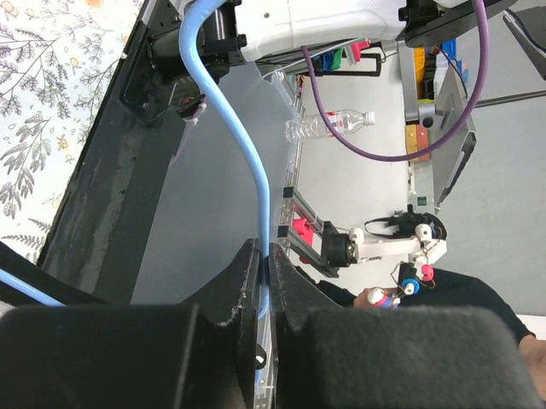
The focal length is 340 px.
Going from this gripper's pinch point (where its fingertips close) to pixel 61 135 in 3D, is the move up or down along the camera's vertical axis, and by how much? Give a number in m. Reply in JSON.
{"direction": "up", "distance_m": 0.095}

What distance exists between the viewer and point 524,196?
2.11 metres

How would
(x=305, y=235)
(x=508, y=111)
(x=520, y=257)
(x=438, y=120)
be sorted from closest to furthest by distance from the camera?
(x=438, y=120) < (x=305, y=235) < (x=520, y=257) < (x=508, y=111)

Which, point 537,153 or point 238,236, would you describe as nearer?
point 238,236

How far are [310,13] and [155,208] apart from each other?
31.5 centimetres

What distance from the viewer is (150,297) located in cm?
44.8

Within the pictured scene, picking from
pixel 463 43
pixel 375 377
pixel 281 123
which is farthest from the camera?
pixel 463 43

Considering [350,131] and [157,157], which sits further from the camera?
[350,131]

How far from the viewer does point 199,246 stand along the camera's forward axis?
0.55m

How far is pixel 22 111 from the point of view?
0.32 m

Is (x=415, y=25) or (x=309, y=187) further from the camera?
(x=309, y=187)

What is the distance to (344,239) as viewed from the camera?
1.04 meters

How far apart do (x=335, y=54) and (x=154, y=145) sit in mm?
808

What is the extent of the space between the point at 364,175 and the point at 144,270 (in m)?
2.11

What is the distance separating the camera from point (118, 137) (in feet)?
1.36

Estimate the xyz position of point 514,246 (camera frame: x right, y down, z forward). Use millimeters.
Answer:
(1533, 241, 2039)

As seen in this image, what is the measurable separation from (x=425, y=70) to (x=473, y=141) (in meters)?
2.26

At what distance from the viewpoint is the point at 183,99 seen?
519mm

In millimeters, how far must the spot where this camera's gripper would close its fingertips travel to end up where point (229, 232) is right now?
491

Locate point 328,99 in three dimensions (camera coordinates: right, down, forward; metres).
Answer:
(0.479, -0.830, 2.556)

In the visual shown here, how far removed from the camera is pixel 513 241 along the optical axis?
2.05 m

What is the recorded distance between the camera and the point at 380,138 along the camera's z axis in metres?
2.39

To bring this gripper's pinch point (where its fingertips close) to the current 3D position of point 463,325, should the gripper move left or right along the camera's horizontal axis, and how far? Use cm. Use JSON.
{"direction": "right", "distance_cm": 2.1}

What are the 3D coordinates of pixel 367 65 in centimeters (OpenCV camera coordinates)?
(60.8, -85.9, 200.4)

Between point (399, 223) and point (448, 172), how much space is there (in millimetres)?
1577

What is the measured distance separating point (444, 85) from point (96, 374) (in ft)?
3.27

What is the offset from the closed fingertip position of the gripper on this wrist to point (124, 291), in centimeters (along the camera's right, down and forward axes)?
(-17.4, 8.6, 26.3)
